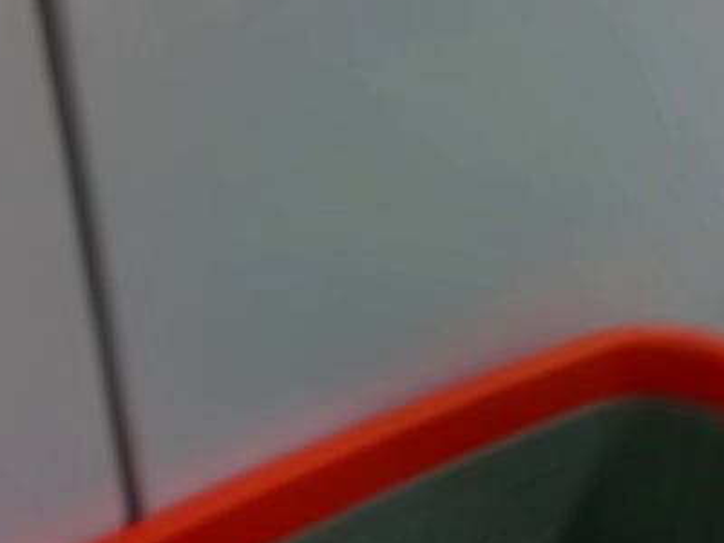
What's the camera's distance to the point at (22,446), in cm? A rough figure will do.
26
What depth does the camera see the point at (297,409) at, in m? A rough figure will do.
0.31
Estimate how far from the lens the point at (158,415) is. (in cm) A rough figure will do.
28
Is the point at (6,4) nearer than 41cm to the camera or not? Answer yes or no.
Yes.
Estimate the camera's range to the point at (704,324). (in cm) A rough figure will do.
44
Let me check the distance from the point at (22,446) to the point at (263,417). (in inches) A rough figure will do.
3
